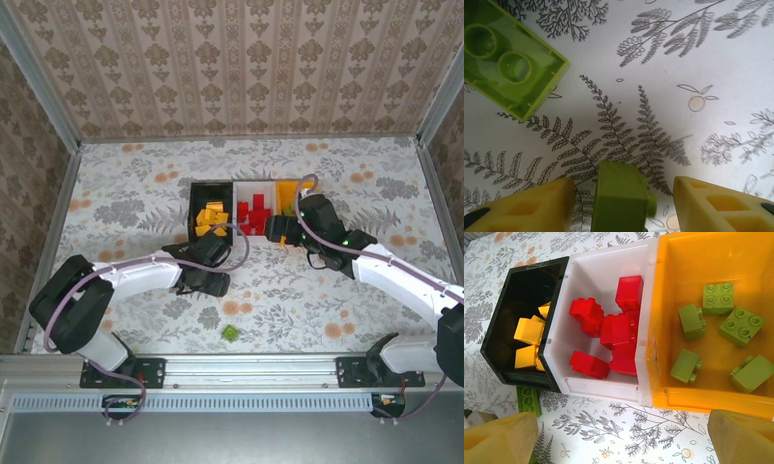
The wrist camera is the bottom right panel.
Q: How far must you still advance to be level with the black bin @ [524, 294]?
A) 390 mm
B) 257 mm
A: B)
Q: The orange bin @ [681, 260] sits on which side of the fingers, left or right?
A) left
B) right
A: B)
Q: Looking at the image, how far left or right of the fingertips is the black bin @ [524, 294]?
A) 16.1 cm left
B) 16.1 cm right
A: A)
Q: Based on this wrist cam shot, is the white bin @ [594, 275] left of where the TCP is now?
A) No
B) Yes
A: B)
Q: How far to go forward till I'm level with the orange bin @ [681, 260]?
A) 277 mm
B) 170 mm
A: B)
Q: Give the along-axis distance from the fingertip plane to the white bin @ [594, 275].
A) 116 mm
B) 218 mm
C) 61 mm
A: B)
